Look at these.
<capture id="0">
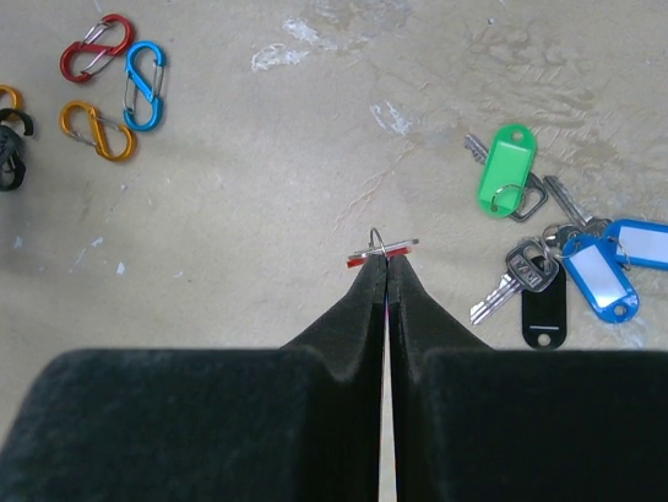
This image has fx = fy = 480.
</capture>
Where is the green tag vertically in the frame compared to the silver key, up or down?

up

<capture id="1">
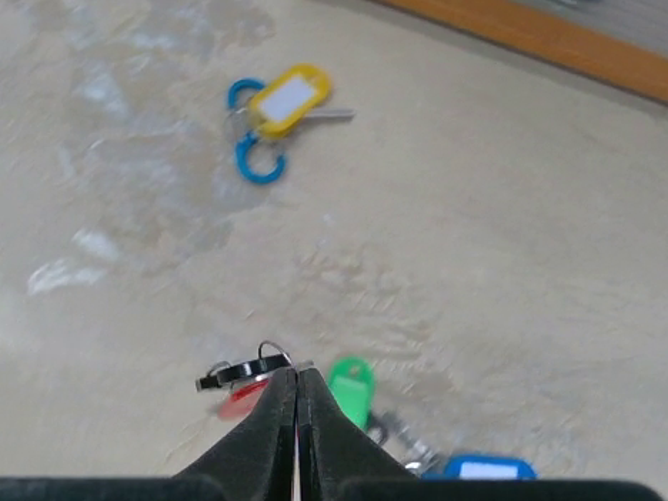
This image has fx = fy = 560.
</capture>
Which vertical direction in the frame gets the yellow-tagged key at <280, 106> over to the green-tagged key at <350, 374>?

down

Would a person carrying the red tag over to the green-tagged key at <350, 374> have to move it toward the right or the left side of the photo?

right

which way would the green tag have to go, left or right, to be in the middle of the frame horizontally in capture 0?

left

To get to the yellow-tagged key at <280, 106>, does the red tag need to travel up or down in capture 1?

up

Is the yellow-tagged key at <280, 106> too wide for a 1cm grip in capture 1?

Yes.

